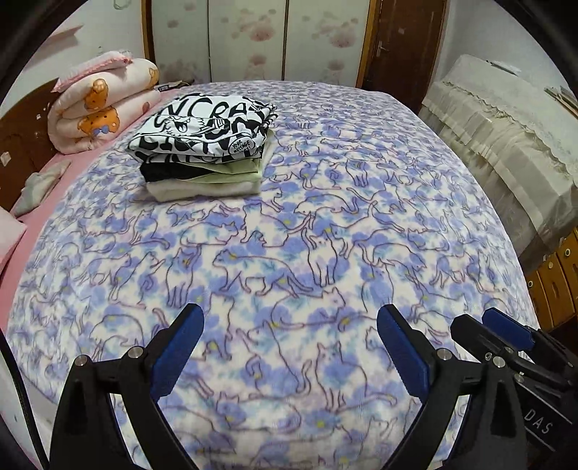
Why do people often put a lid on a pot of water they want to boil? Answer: To keep the heat in
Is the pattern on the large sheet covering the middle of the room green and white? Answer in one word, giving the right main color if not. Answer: Blue
Now determine: pixel (x=359, y=118) or pixel (x=186, y=154), which is farther from the camera? Reply in plain English. Answer: Pixel (x=359, y=118), it's more distant.
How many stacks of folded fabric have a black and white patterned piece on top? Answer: There is one such stack.
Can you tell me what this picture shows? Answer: A gripper reaches over a wide floral-patterned sheet in a room, with a stack of folded fabrics on it and more bedding off to the side.
Estimate the depth separation of pixel (x=317, y=69) relative to the spot located at (x=307, y=235). Reply in plain English. Answer: Around 1086 mm deeper.
